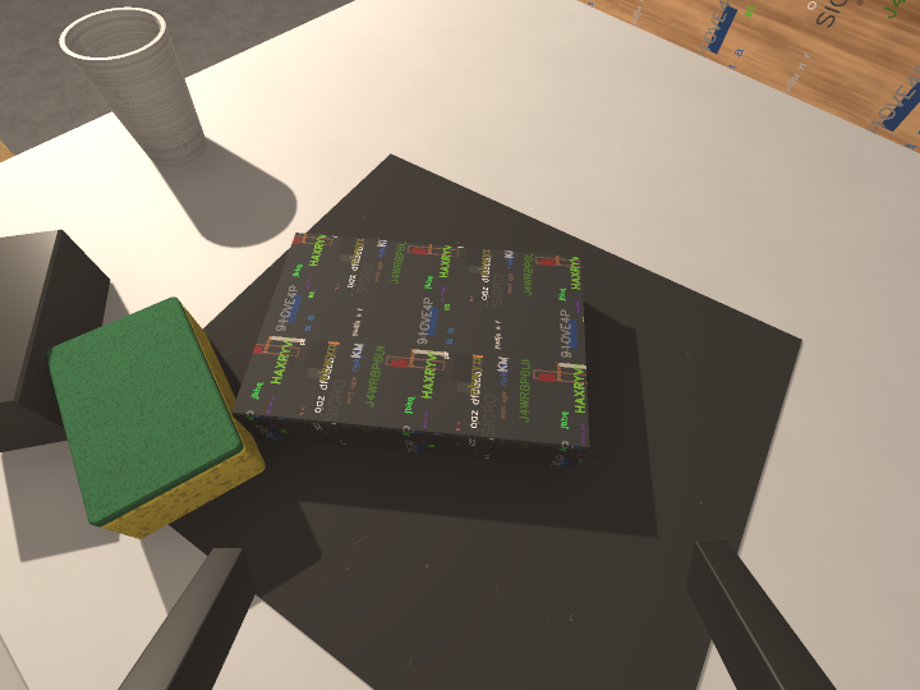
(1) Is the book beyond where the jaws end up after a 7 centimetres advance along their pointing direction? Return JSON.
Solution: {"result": true}
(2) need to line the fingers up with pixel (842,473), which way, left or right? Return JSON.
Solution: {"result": "right"}
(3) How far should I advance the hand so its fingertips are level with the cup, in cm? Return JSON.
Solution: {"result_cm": 28.3}
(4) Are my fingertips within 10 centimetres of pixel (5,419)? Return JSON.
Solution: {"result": false}
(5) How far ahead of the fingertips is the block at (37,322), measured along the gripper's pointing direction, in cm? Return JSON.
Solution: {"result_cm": 15.4}
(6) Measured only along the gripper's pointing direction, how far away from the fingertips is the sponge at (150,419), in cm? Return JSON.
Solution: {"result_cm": 12.0}
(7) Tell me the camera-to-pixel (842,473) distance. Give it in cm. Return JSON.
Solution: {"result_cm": 27.6}
